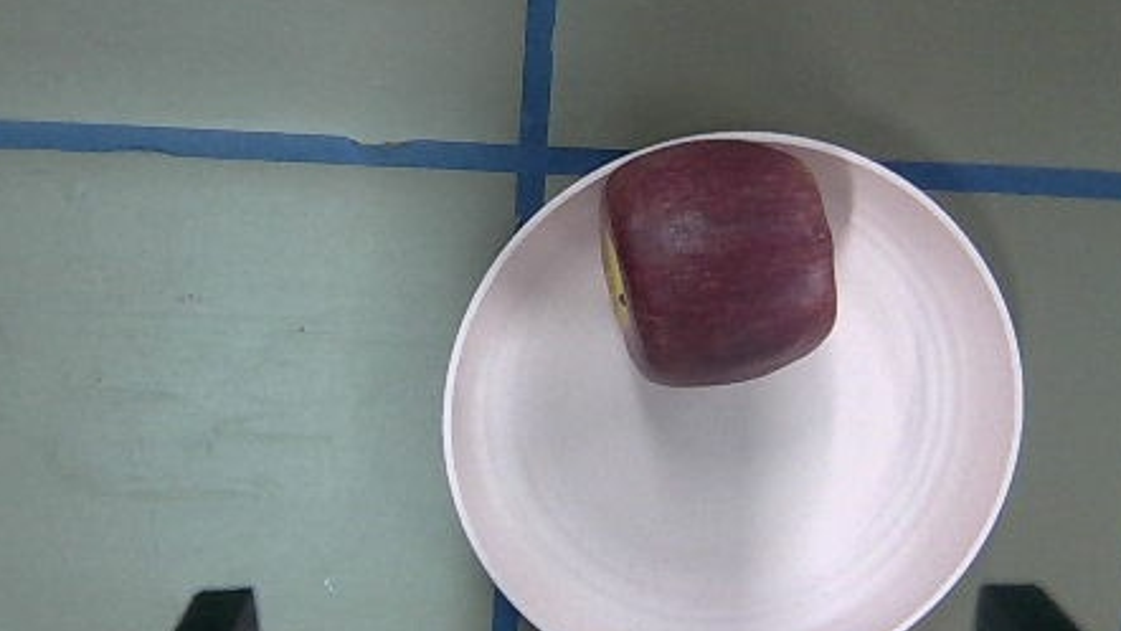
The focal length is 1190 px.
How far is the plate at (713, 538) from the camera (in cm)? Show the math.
True span ≈ 19.8 cm
Opposite edges: (445, 413), (1020, 413)
Span in the image = 1020 − 445 = 575 px
Depth = focal length × true span ÷ span in the image = 1190 × 19.8 ÷ 575 = 41.0 cm
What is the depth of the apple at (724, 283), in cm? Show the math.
True span ≈ 7.3 cm
Opposite edges: (695, 141), (743, 377)
Span in the image = √((743 − 695)² + (377 − 141)²) = 241 px
Depth = focal length × true span ÷ span in the image = 1190 × 7.3 ÷ 241 = 36.0 cm
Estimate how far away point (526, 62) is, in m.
0.405
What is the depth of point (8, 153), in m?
0.409
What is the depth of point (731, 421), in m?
0.430
